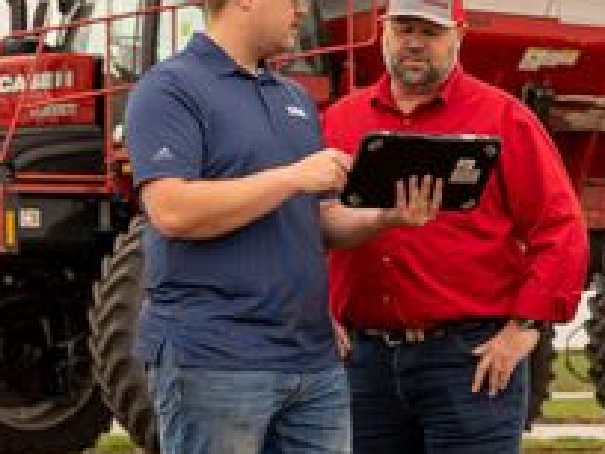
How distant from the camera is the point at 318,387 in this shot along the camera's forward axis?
222 inches

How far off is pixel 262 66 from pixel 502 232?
2.62 ft

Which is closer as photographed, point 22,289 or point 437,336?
point 437,336

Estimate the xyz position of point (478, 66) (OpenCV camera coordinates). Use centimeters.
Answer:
(115, -105, 1483)

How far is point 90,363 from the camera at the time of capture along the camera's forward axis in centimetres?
1449

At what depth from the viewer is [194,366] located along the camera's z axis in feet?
17.8

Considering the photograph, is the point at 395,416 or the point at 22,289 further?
the point at 22,289

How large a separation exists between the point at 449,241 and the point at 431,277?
0.12m

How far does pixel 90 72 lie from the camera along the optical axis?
1426 cm

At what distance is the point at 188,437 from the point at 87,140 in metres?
8.80

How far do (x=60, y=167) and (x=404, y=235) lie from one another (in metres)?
8.13

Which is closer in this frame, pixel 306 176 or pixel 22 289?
pixel 306 176

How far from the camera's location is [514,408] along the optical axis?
19.8 feet

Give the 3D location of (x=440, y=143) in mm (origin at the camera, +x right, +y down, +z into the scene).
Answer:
(337, -204, 5535)

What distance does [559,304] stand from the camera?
597cm

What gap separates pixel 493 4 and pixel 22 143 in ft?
10.6

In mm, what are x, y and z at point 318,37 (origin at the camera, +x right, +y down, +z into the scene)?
(103, -1216, 14372)

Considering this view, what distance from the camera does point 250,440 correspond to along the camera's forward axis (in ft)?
18.0

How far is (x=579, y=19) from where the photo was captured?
1517cm

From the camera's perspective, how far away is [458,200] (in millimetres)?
5727

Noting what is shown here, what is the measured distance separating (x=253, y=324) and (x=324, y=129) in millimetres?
989
